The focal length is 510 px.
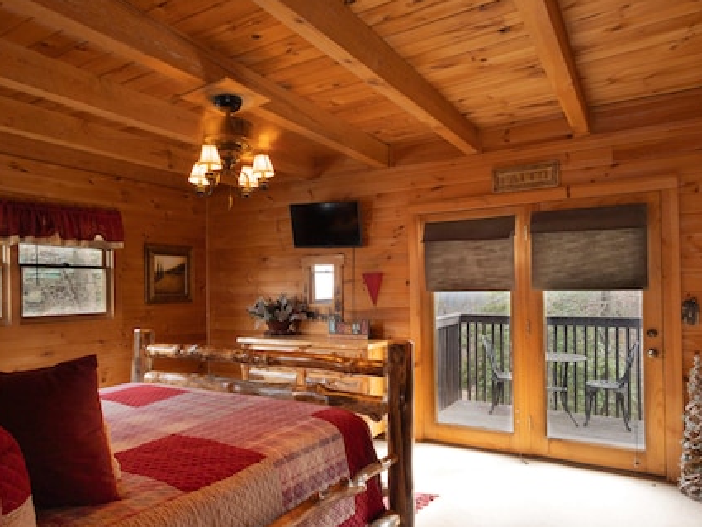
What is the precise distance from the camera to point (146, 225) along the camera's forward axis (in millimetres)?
5006

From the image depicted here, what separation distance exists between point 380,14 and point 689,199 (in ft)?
8.02

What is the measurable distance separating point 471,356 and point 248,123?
2620 millimetres

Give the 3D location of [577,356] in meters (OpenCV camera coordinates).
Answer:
(1.69, 0.70, 3.76)

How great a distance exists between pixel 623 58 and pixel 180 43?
2.31 m

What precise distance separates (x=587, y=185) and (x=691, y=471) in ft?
6.47

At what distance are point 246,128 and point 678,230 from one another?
9.49 feet

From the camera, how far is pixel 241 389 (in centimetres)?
299

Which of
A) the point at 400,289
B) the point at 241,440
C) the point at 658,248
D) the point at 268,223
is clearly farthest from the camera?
the point at 268,223

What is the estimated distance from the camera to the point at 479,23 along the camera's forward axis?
2414mm

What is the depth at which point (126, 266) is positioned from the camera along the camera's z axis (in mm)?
4823

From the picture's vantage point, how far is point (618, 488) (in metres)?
3.25

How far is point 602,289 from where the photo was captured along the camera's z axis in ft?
11.6

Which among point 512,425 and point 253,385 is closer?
point 253,385

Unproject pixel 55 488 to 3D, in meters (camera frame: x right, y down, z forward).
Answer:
(-0.83, 0.63, 1.39)

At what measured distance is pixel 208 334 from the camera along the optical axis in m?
5.60

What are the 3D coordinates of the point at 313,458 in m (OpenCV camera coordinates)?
(-0.15, 0.79, 2.01)

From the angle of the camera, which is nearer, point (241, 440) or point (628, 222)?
point (241, 440)

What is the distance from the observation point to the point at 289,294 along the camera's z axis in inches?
197

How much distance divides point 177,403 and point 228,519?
1131 millimetres

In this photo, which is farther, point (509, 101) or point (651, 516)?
point (509, 101)

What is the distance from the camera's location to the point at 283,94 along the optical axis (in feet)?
10.2

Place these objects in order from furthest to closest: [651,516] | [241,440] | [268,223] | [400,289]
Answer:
[268,223]
[400,289]
[651,516]
[241,440]
